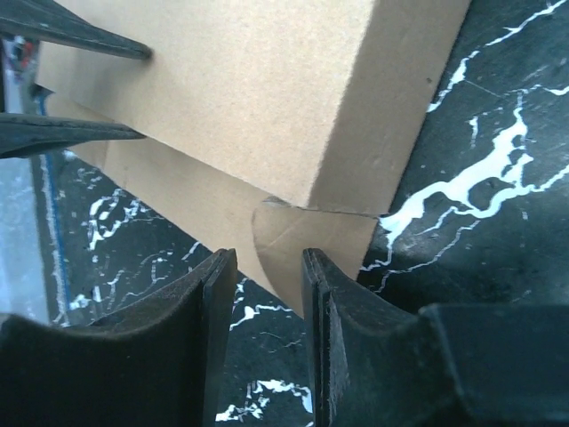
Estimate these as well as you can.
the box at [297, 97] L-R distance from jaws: 12mm right.
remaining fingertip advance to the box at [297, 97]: 11mm.
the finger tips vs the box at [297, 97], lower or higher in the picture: Lower.
